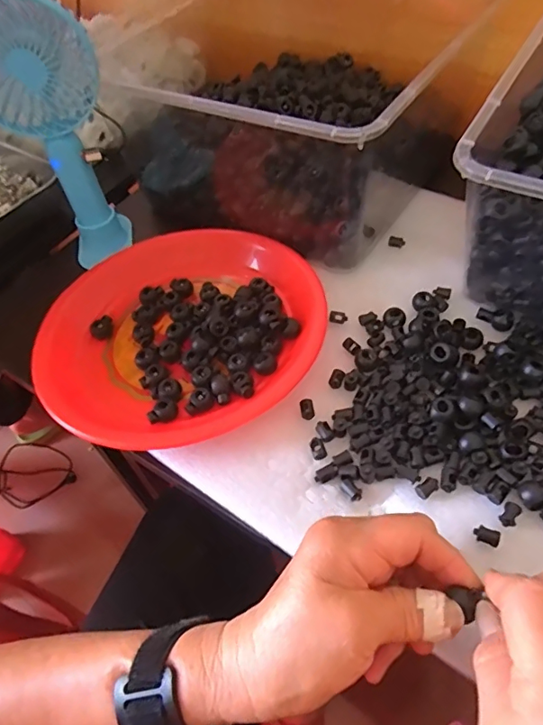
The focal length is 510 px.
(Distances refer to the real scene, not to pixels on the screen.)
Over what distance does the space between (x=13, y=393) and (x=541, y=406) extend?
0.898 meters

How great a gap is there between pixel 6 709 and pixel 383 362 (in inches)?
12.16

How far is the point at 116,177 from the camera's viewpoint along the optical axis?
22.55 inches

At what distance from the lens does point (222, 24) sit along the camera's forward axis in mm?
618

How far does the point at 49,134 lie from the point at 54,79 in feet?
0.137

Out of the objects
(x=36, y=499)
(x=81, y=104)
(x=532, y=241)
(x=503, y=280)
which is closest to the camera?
(x=532, y=241)

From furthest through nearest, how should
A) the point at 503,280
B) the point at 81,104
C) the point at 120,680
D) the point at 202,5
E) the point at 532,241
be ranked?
the point at 202,5, the point at 81,104, the point at 503,280, the point at 532,241, the point at 120,680

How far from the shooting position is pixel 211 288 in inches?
17.44

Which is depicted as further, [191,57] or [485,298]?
[191,57]

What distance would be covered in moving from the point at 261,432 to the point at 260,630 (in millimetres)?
142

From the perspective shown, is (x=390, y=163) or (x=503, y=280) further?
(x=390, y=163)

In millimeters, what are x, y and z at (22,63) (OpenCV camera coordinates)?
(-189, -227, 383)

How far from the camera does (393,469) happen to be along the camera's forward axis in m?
0.330

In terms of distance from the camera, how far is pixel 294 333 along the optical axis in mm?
393

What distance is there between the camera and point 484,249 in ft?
1.188

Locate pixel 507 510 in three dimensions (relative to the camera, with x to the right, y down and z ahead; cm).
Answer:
(14.3, 9.0, 30.7)

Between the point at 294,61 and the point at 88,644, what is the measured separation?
602mm

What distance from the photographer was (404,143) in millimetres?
423

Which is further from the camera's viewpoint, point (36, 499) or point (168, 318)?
point (36, 499)

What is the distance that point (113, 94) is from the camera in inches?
22.67

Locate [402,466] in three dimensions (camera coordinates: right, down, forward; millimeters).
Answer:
(85, 68, 331)

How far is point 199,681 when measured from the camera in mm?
242

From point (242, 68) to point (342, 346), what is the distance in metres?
0.447
